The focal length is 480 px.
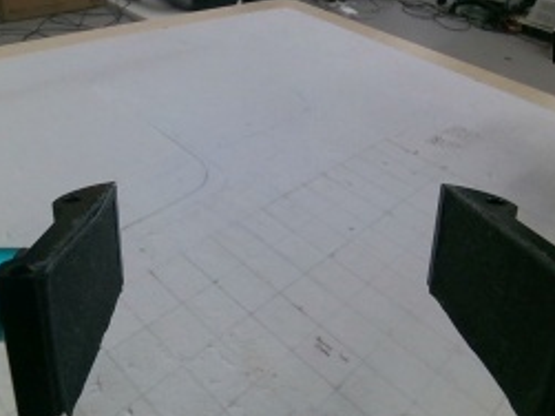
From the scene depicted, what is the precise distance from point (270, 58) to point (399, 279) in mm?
282

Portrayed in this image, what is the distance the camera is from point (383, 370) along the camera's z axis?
20.7 cm

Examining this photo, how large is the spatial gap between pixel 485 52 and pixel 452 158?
2.782 meters

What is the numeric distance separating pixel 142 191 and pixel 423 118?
0.824 ft

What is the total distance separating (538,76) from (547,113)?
96.93 inches

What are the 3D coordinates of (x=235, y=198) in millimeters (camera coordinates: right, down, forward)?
(-25, -6, 280)

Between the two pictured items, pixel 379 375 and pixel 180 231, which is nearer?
pixel 379 375

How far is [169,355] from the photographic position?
0.192 meters

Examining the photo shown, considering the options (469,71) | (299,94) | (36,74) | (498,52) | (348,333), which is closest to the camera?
(348,333)

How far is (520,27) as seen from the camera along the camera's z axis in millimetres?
3201

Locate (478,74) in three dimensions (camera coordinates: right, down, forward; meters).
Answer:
(0.211, -0.142, 0.525)

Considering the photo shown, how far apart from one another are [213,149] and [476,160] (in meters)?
0.195

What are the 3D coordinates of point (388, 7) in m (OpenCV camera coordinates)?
(0.726, -1.331, 3.223)

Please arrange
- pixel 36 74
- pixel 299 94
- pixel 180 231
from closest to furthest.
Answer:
pixel 180 231, pixel 36 74, pixel 299 94

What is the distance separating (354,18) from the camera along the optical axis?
114.63 inches

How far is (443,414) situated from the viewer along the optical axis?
197 millimetres

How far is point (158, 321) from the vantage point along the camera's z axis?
0.204 m

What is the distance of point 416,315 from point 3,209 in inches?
8.43

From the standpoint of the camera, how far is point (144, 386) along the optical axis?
18.0cm

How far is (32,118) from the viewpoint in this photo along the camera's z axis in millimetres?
308

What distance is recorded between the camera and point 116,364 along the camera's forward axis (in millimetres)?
184

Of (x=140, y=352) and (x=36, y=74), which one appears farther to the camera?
(x=36, y=74)

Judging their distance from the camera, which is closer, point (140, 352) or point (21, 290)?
point (21, 290)
